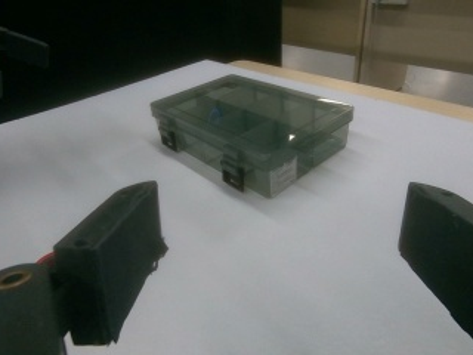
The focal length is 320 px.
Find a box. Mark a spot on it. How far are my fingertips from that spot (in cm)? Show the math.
Where the fingertips would meet: at (277, 201), depth ~ 11.2 cm
Box: at (262, 129), depth ~ 31.5 cm
Forward = object depth - fingertip depth = 31.5 - 11.2 = 20.3 cm
Right of the fingertips ~ 0.2 cm
Down from the fingertips ~ -5.6 cm
Straight-line distance = sqrt(forward**2 + right**2 + down**2) = sqrt(20.3**2 + 0.2**2 + (-5.6)**2) = 21.1 cm
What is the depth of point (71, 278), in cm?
6.5
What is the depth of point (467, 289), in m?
0.073
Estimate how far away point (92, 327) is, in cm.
6.8
